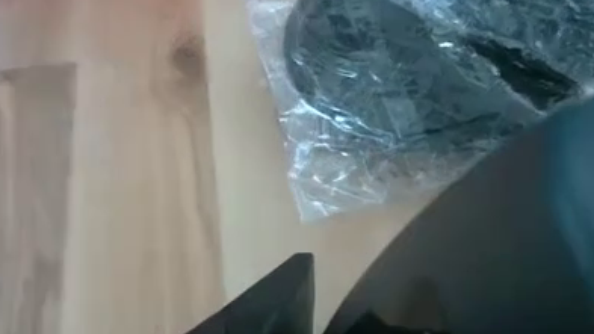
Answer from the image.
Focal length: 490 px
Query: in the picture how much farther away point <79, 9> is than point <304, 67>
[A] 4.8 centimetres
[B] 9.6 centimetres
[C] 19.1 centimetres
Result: [A]
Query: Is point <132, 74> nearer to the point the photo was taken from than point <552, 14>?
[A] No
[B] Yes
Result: [A]
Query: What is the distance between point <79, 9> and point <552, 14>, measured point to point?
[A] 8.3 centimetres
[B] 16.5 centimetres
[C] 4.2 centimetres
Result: [B]
